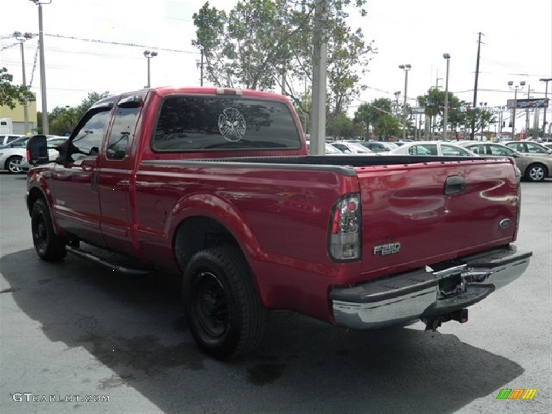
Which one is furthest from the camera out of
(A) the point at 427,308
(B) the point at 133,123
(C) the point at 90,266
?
(C) the point at 90,266

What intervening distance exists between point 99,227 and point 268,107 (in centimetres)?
209

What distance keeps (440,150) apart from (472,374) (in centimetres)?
1360

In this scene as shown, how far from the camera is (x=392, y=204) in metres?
3.04

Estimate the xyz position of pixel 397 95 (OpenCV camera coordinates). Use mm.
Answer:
(15422, -14123, 66062)

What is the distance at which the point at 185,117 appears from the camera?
485 centimetres

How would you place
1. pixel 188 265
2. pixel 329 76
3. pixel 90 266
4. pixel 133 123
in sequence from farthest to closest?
pixel 329 76 → pixel 90 266 → pixel 133 123 → pixel 188 265

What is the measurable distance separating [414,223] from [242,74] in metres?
13.9

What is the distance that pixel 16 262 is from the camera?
6711 millimetres

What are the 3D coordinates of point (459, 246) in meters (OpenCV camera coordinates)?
(1.25, 0.27, 3.53)

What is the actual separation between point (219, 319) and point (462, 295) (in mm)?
1689

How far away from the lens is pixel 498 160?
3.88 metres

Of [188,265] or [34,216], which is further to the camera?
[34,216]

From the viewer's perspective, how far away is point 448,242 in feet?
11.3

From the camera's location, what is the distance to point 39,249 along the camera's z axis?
6.84 m

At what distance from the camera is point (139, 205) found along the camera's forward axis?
4.43 metres

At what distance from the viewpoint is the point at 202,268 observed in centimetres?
374

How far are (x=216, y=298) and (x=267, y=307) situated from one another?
53cm

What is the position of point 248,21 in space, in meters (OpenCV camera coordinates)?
(-0.81, -5.53, 15.55)

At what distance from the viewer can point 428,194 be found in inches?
128

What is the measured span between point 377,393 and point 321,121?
10.4m

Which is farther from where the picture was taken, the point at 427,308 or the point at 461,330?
the point at 461,330

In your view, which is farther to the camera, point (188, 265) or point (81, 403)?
point (188, 265)
